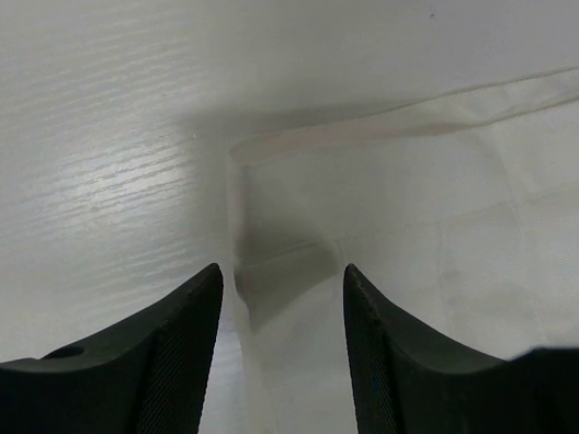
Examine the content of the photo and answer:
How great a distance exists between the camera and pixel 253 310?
0.595ft

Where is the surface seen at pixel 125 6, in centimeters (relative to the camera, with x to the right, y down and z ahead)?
(-5.7, -7.3, 15.0)

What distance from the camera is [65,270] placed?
17.2cm

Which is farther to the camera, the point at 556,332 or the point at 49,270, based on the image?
the point at 556,332

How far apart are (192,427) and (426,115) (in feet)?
0.44

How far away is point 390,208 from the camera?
0.17m

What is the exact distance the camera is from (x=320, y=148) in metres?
0.17

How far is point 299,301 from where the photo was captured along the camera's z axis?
0.18m

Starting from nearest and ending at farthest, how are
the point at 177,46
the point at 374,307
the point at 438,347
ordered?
the point at 438,347
the point at 374,307
the point at 177,46

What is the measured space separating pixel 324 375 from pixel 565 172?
0.440ft

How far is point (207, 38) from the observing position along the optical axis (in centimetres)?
15.4

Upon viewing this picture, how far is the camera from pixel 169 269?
0.17 m

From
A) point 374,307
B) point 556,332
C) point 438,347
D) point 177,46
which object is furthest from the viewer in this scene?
point 556,332

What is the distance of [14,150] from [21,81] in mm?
25

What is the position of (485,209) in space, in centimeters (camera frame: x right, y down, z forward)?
(8.1, -0.3, 17.7)

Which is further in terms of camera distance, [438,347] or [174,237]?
[174,237]

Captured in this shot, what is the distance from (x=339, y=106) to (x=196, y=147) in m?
0.06

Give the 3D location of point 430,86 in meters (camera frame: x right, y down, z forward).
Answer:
(0.054, -0.050, 0.164)

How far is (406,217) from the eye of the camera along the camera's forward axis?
17.6cm

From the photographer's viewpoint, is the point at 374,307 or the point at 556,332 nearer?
the point at 374,307

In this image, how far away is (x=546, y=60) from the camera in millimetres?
165

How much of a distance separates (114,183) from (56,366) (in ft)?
0.37

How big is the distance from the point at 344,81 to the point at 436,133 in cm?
4.2
